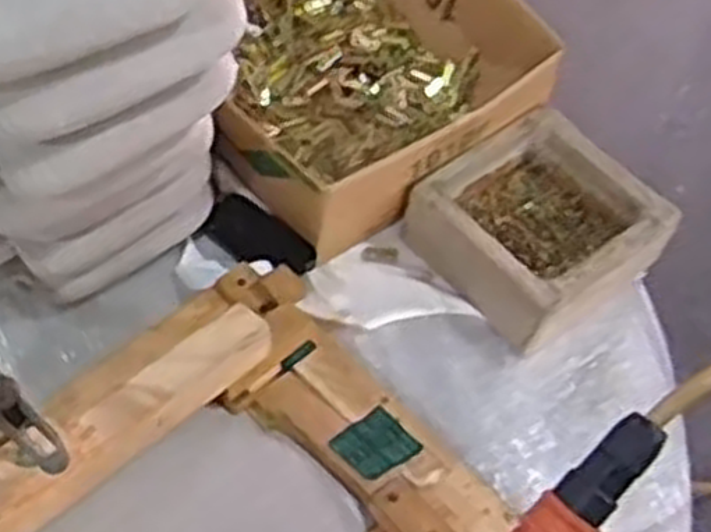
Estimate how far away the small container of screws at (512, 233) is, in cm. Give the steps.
Edges: (463, 154), (613, 297)
Physical size ≈ 18.1 cm
Size in the image = sqrt((613 - 463)^2 + (297 - 154)^2) = 207 px
Focal length ≈ 1070 px
Depth = focal length * physical size / size in the image = 1070 * 18.1 / 207 = 93.6 cm
